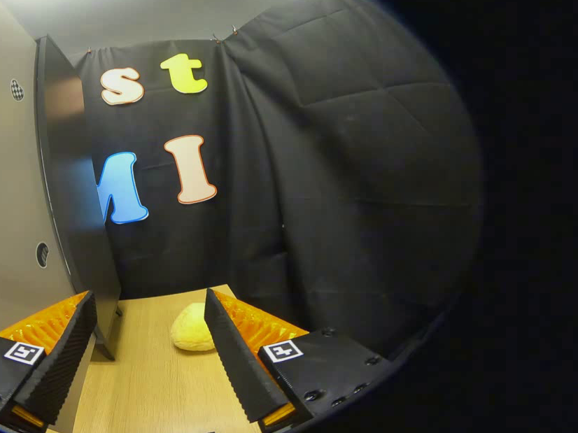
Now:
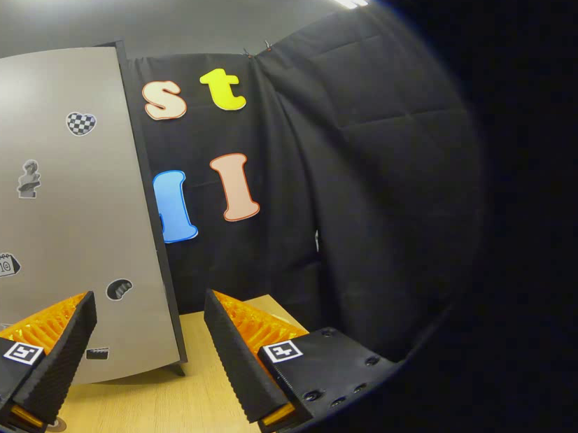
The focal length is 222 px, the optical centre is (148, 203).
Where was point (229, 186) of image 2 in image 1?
[183, 168]
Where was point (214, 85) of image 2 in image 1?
[174, 70]
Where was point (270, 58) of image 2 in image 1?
[235, 41]
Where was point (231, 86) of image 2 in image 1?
[193, 70]
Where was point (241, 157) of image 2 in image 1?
[198, 139]
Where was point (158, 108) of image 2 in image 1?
[114, 94]
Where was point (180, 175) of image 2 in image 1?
[131, 157]
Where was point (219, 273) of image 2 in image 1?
[172, 258]
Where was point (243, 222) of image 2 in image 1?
[199, 205]
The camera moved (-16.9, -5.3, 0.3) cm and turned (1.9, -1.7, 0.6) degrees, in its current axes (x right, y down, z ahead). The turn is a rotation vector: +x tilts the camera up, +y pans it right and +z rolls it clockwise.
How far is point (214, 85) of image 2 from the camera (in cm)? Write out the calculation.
Same point in image 1: (174, 70)
Lens distortion: too large to triangulate
Depth by eye ≈ 90.2 cm
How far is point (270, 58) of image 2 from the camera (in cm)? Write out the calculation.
Same point in image 1: (235, 41)
Lens distortion: too large to triangulate
Depth by eye ≈ 79.3 cm
